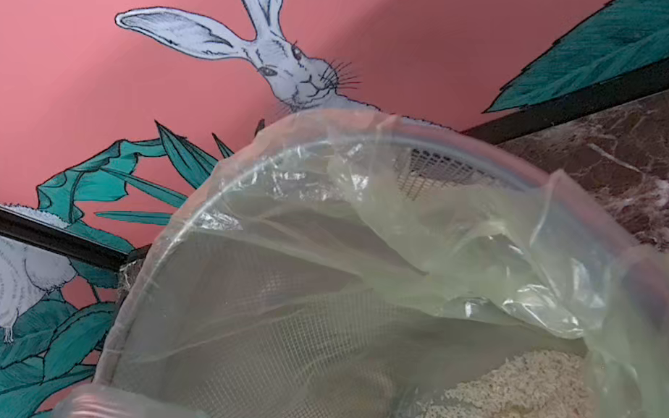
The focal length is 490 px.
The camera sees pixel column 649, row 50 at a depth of 441 mm.
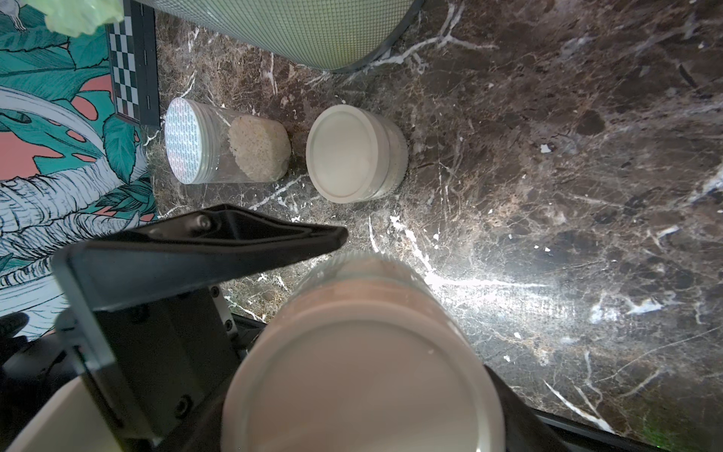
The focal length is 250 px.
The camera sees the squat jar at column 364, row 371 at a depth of 66 mm.
